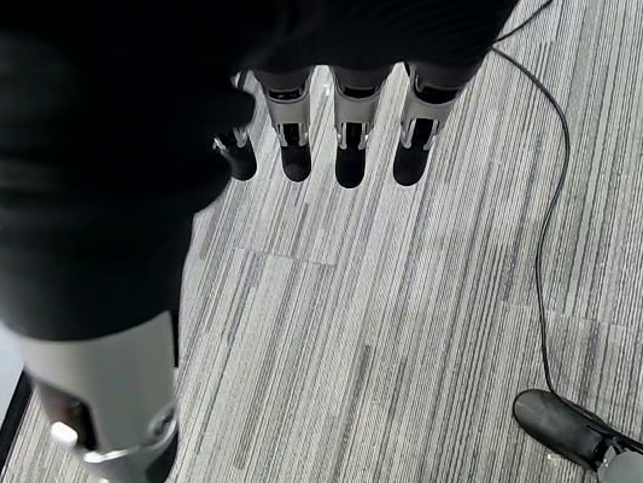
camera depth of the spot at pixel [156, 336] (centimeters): 7.5
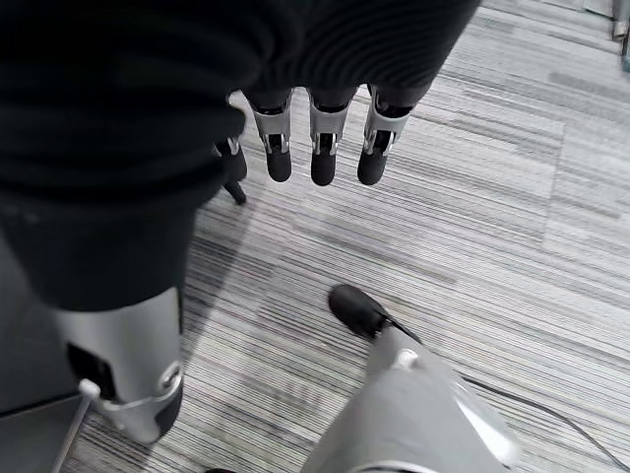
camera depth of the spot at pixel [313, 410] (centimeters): 54.9
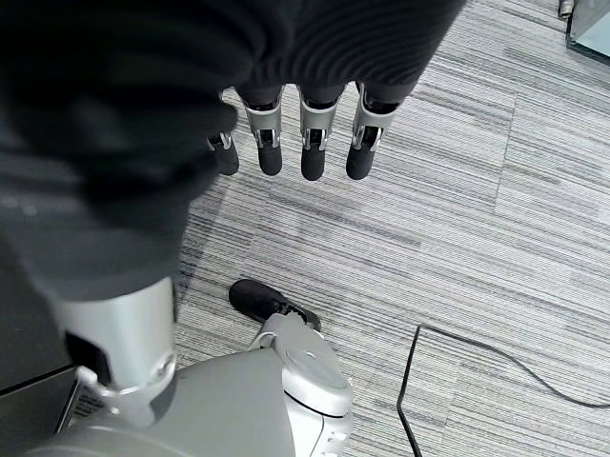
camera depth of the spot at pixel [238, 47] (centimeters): 5.2
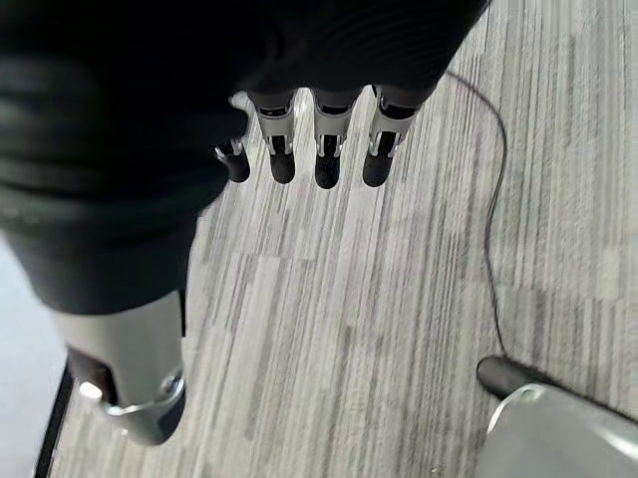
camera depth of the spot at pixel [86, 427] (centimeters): 112.9
